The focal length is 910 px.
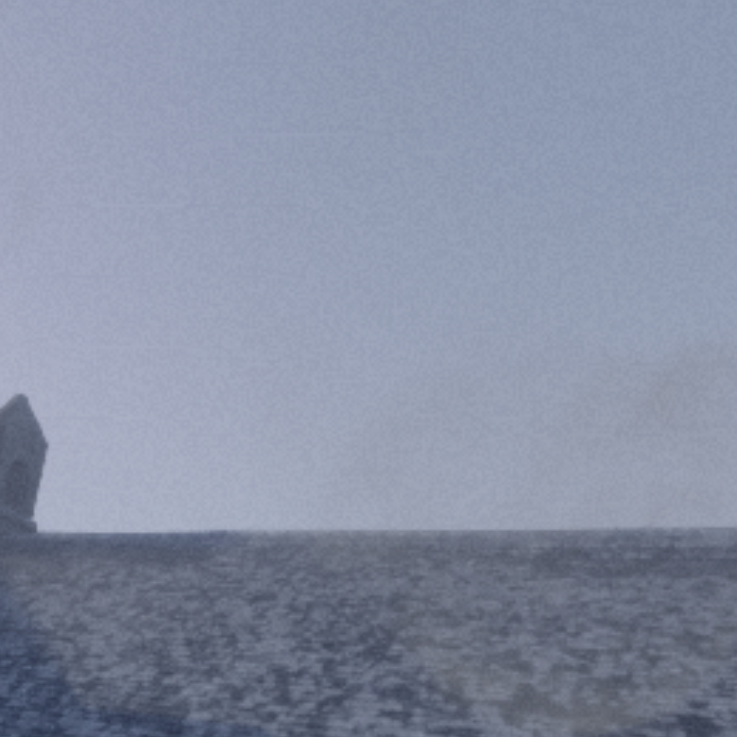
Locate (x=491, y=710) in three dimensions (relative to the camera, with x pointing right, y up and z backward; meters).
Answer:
(1.62, -4.54, -11.92)

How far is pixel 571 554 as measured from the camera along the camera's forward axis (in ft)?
53.3

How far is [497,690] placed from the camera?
12375 millimetres

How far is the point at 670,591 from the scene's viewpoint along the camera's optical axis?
14.6 m

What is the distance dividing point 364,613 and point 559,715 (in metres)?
4.32

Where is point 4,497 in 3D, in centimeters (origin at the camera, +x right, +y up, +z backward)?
(-968, -339, -2277)

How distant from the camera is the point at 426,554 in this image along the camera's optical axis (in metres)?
17.2

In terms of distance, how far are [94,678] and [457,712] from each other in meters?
6.28

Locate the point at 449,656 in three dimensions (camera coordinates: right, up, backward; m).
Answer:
(1.19, -4.31, -13.43)

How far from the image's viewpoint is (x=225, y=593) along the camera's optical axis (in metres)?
16.8

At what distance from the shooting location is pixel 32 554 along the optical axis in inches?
817

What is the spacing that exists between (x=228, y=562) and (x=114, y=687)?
4.72 metres

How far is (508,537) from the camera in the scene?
55.8ft

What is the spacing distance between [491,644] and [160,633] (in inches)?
230

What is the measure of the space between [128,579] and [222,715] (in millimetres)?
6330

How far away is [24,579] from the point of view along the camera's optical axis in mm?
19181

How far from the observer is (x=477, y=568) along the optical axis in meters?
16.3

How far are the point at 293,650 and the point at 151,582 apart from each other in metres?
4.89
